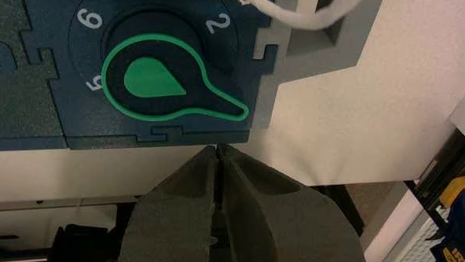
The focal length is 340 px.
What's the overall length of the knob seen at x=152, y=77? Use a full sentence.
Judging from the image, the knob seen at x=152, y=77 is about 54 millimeters long.

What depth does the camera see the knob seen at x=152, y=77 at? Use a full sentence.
In this image, the depth of the knob seen at x=152, y=77 is roughly 130 millimeters.

